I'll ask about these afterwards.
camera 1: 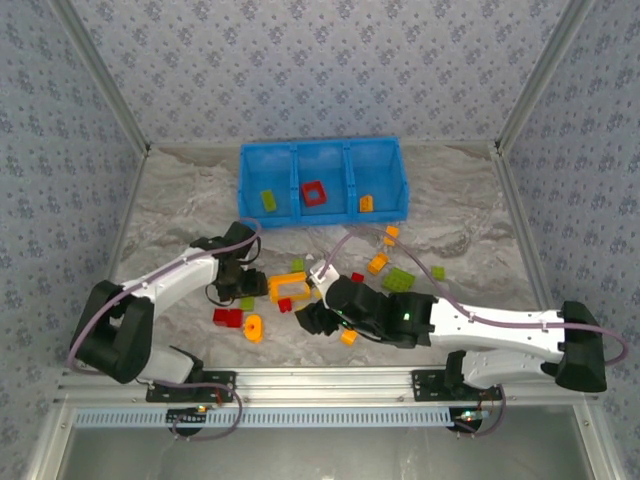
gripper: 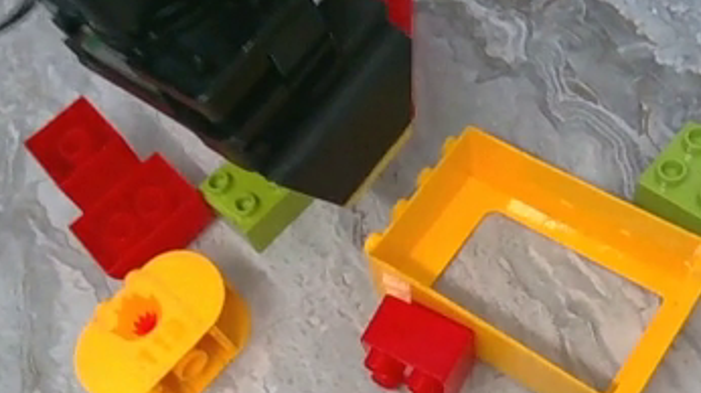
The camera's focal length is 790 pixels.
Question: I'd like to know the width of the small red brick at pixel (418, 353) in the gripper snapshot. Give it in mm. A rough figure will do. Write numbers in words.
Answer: thirty-five millimetres

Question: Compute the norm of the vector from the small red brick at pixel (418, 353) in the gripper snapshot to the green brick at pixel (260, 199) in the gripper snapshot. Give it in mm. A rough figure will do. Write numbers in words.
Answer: ninety-three millimetres

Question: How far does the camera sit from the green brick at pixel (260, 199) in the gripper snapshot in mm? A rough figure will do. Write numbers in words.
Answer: three hundred nine millimetres

